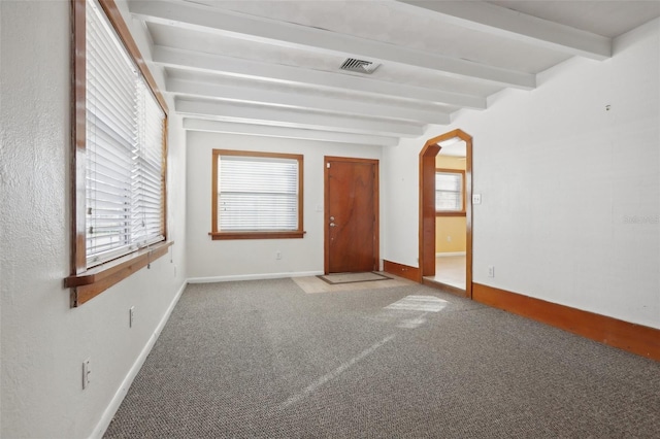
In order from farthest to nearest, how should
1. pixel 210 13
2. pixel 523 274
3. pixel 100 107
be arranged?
1. pixel 523 274
2. pixel 210 13
3. pixel 100 107

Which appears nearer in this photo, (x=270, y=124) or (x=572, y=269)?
(x=572, y=269)

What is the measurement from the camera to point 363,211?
593 cm

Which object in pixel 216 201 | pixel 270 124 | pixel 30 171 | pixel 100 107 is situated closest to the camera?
pixel 30 171

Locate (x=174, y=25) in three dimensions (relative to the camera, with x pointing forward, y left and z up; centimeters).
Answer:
(212, 103, 129)

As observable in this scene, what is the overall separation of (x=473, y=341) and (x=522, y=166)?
1.93 m

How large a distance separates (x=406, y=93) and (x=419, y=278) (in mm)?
2763

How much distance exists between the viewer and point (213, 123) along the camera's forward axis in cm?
452

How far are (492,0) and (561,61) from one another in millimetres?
1314

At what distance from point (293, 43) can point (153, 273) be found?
6.96 ft

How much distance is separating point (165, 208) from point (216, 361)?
5.55 feet

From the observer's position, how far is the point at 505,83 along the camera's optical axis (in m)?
3.08

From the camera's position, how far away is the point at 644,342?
2.36 metres

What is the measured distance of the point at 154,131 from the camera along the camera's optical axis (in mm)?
2764

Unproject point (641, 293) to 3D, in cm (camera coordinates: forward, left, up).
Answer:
(240, -235, -55)

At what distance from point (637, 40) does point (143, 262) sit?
3993 millimetres

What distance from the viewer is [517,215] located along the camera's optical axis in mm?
3418

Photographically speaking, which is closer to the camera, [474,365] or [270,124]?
[474,365]

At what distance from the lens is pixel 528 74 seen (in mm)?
3191

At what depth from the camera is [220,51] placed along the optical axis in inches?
107

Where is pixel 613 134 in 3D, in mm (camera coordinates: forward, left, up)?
(2582, -2292, 689)

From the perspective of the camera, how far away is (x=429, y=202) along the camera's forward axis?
4.93 m

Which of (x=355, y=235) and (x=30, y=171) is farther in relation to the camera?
(x=355, y=235)
